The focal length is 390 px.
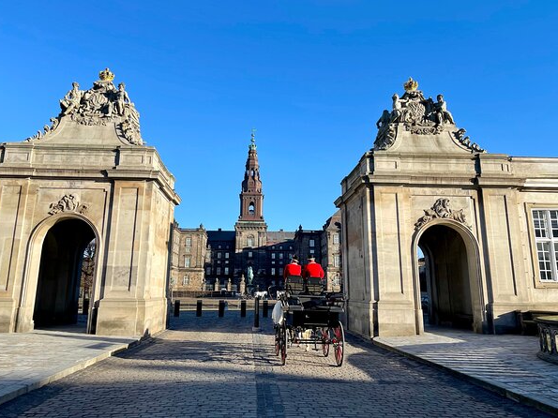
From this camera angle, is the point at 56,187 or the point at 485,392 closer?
the point at 485,392

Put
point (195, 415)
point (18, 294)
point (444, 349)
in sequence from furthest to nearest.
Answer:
point (18, 294), point (444, 349), point (195, 415)

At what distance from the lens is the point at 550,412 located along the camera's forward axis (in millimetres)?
5638

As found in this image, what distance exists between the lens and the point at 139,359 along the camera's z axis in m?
10.0

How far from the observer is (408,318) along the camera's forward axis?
1438 cm

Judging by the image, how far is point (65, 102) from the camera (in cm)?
1627

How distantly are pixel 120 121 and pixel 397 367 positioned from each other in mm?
13842

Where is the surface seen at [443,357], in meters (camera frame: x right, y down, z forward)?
(4.04, 3.66, 9.71)

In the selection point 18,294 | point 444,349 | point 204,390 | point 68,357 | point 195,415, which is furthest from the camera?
point 18,294

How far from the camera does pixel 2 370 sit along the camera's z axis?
24.7ft

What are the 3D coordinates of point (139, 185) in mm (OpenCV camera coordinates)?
(-5412, -924, 15031)

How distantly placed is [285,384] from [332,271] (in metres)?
71.3

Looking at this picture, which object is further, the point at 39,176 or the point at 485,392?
the point at 39,176

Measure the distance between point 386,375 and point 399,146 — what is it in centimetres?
1070

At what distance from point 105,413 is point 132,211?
10.3 metres

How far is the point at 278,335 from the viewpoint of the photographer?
10462mm

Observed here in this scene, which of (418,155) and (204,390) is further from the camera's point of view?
(418,155)

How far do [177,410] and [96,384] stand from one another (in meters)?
2.60

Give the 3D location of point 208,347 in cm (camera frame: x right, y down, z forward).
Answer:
(-219, 430, 1210)

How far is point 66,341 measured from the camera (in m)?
11.9

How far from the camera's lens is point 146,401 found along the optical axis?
604cm

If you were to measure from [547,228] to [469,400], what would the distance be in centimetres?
1322

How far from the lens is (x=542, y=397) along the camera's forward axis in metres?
6.05
